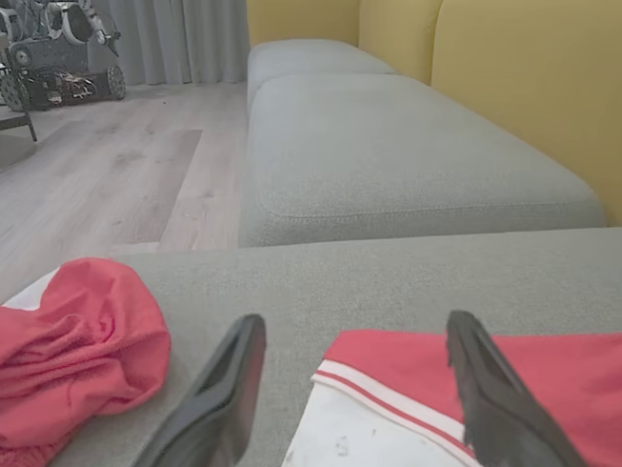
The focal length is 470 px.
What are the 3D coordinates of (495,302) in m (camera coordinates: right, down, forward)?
(0.149, 0.055, 0.360)

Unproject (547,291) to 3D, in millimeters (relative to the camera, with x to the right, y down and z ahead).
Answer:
(197, 47, 369)

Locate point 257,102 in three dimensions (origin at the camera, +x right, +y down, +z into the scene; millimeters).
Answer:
(-144, -361, 1357)

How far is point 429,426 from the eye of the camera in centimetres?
24.4

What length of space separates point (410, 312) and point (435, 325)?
0.025 metres

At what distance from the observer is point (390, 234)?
2.148 ft

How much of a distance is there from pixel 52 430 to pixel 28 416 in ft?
0.050

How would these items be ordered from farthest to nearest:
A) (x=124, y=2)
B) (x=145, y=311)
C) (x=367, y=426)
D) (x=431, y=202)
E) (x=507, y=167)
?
(x=124, y=2) > (x=507, y=167) > (x=431, y=202) > (x=145, y=311) > (x=367, y=426)

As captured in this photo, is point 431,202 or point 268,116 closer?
point 431,202

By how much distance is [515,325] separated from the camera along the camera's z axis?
33.0 centimetres

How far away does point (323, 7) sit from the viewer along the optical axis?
2.762 m

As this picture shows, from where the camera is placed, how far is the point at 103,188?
174.0 cm

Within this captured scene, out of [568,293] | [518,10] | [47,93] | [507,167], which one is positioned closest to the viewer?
[568,293]

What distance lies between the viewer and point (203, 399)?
0.257ft

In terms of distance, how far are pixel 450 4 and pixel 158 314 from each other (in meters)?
1.455

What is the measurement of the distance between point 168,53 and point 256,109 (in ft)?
8.893

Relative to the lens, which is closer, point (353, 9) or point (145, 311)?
point (145, 311)

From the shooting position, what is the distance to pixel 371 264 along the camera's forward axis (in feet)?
1.437

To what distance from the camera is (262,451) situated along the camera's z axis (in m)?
0.250

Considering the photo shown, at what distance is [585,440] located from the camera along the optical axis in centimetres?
20.2

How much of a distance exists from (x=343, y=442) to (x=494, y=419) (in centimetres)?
19.5

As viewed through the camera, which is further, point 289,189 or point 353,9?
point 353,9

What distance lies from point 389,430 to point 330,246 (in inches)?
10.38
